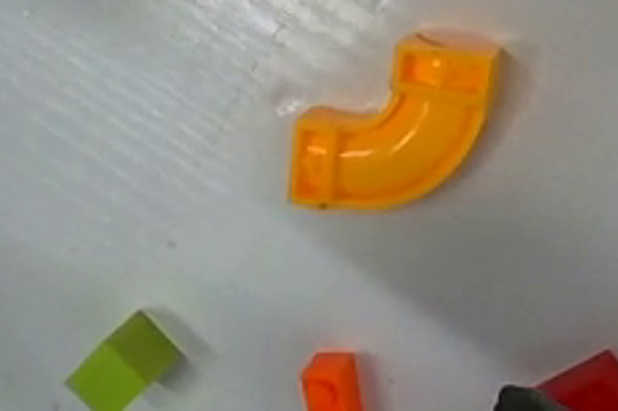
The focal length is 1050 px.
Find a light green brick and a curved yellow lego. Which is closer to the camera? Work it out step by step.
Light green brick: pixel (139, 351), depth ≈ 21.5 cm
Curved yellow lego: pixel (393, 157), depth ≈ 17.8 cm
Depths: 17.8 < 21.5
Answer: curved yellow lego
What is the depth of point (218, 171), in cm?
20.1
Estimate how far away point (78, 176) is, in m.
0.215
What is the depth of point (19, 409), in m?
0.250
